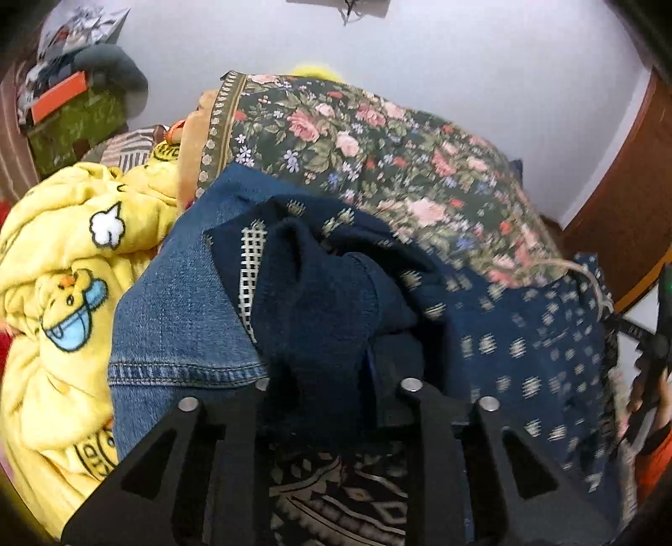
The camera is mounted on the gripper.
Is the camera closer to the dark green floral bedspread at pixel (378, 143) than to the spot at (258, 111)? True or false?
False.
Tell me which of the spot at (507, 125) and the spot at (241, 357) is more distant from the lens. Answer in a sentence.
Depth comparison of the spot at (507, 125) and the spot at (241, 357): the farther is the spot at (507, 125).
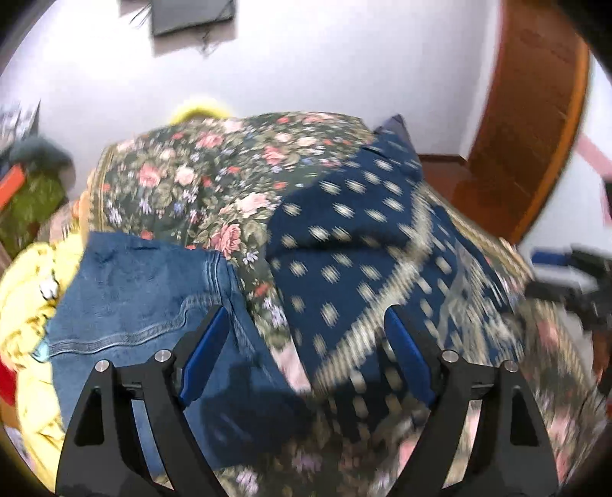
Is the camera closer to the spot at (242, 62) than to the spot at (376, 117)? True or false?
True.
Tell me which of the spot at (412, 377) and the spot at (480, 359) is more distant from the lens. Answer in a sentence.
Depth comparison of the spot at (412, 377) and the spot at (480, 359): the farther is the spot at (480, 359).
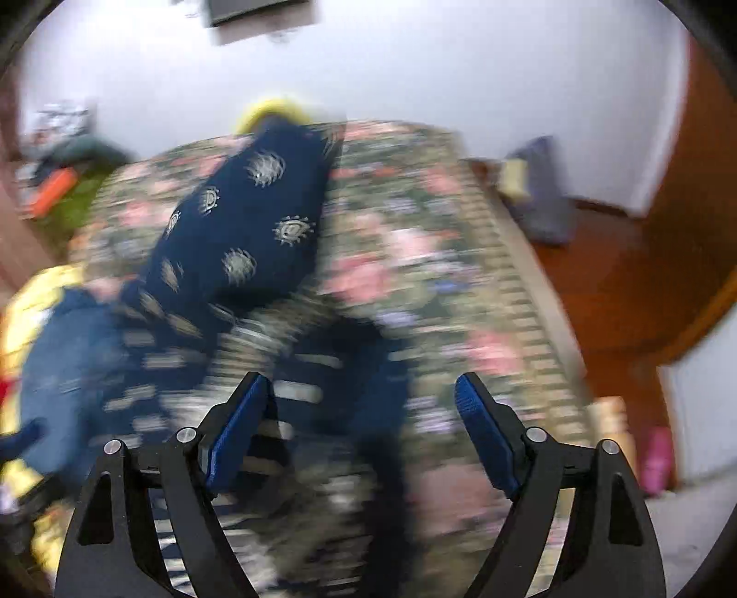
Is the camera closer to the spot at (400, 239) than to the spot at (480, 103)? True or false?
True.
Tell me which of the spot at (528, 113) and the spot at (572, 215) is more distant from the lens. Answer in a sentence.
Depth comparison of the spot at (528, 113) and the spot at (572, 215): the farther is the spot at (572, 215).
